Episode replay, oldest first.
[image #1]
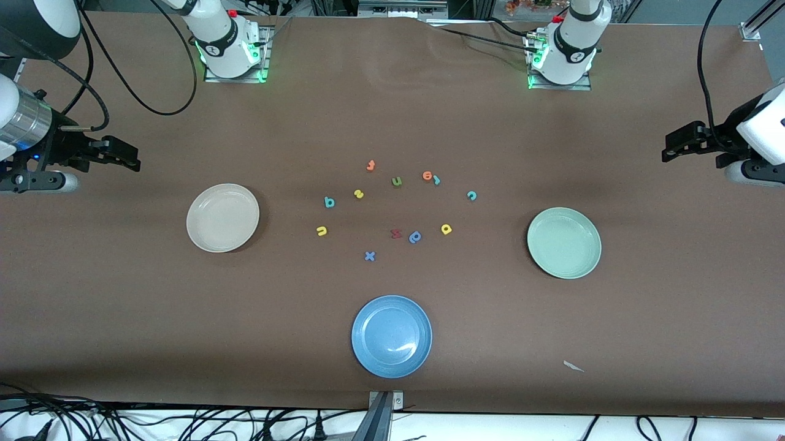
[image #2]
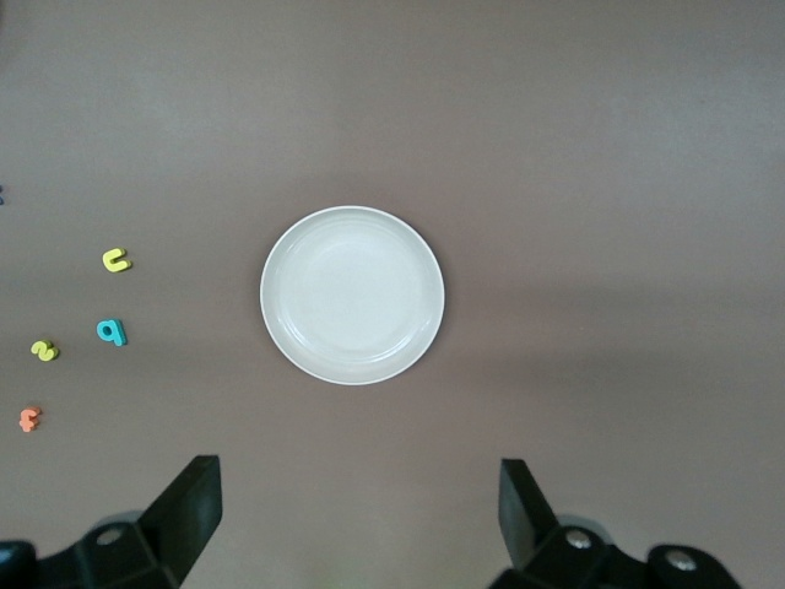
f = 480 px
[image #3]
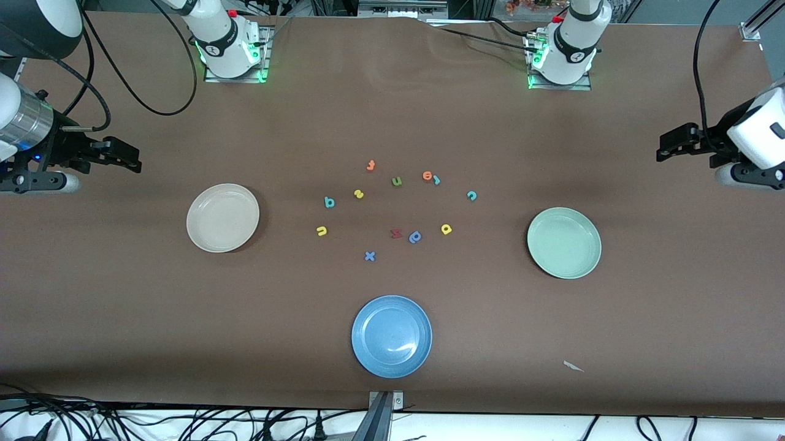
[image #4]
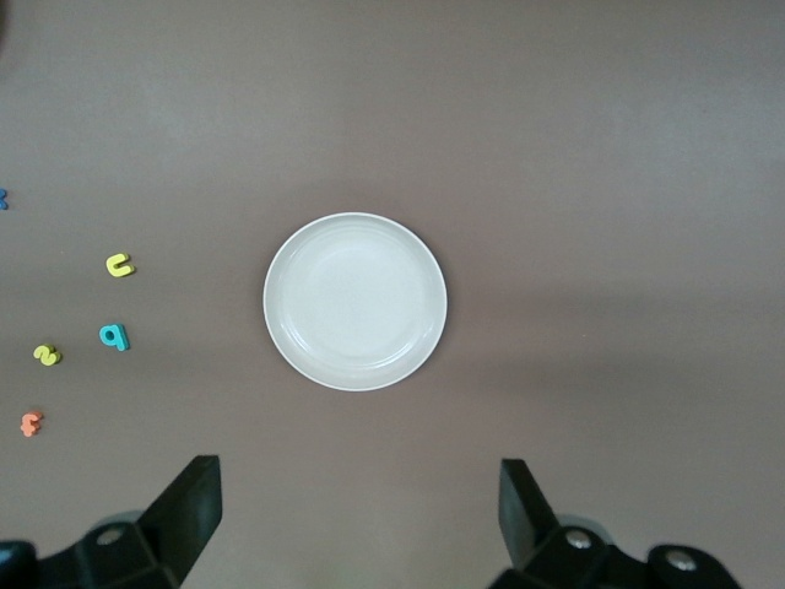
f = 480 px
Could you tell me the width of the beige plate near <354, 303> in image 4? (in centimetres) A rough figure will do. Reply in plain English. 20 cm or so.
